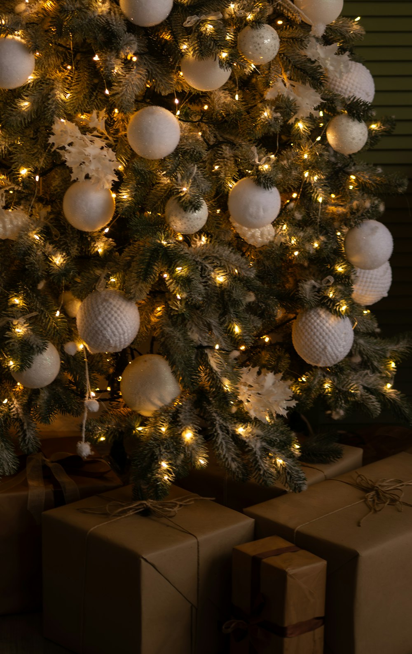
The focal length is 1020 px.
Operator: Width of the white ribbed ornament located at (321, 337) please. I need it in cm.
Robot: 10.3 cm.
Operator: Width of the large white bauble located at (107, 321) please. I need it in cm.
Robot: 9.7 cm.
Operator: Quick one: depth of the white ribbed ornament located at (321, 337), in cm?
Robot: 168.2 cm.
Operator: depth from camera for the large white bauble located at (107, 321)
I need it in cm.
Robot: 152.4 cm.
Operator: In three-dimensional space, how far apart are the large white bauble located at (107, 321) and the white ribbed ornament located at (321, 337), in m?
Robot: 0.376 m.
